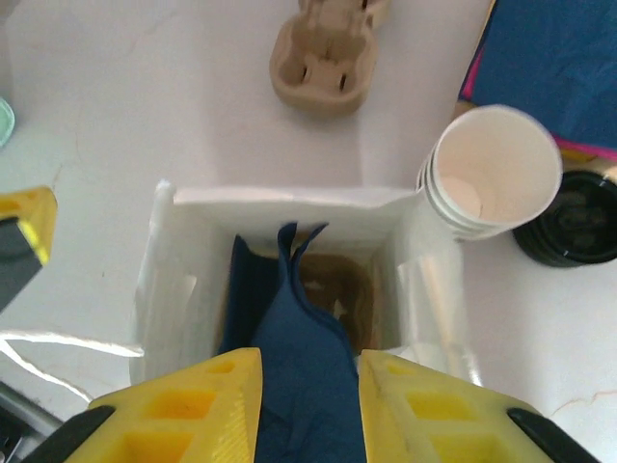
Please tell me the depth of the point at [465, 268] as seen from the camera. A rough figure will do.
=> It's about 41 centimeters away.
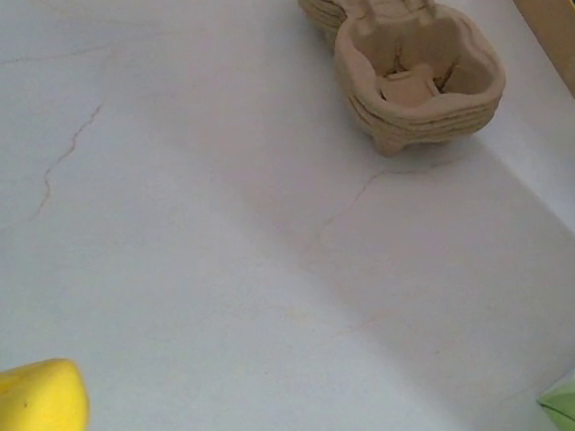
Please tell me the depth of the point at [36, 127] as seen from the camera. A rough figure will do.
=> It's about 39 centimeters away.
